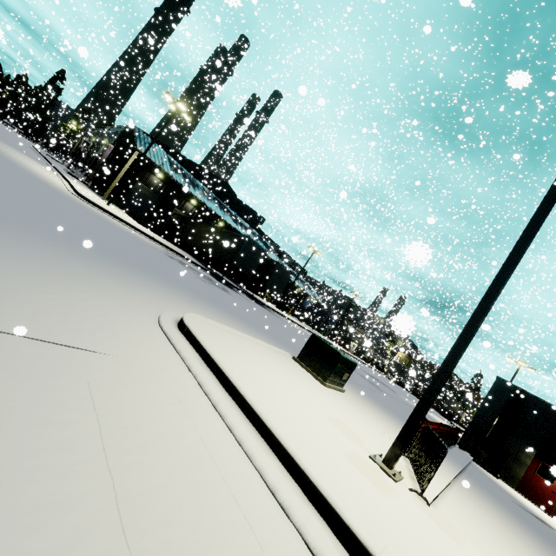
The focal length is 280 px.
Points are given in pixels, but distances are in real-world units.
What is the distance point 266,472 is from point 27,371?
2.48 meters

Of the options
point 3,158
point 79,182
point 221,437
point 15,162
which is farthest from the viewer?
point 79,182

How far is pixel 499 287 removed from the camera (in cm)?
500

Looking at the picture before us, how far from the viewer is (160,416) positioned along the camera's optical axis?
114 inches

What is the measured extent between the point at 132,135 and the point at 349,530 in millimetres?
34823

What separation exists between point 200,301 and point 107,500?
8678mm

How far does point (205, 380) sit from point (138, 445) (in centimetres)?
176

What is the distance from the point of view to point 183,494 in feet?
7.26

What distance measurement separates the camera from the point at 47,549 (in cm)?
141

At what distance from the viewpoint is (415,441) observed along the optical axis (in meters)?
6.30

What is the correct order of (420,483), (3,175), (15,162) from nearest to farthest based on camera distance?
1. (420,483)
2. (3,175)
3. (15,162)

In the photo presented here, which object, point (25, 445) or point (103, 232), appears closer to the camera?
point (25, 445)

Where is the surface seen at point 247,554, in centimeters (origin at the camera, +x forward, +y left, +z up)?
(208, 23, -207)

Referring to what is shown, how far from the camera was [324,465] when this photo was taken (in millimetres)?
3531

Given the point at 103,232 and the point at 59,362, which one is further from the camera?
the point at 103,232

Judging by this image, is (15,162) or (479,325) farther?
(15,162)

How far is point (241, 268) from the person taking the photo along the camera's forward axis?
79.3ft

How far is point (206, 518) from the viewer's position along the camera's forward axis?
2139 mm

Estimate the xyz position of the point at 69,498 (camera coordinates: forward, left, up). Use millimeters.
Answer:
(1689, 1270, -1338)

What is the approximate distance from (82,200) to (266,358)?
16597 millimetres

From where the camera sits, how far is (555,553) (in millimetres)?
7488

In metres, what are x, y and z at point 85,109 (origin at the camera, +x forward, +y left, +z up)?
(74.38, 51.48, 44.97)

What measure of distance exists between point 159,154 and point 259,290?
22.4 metres
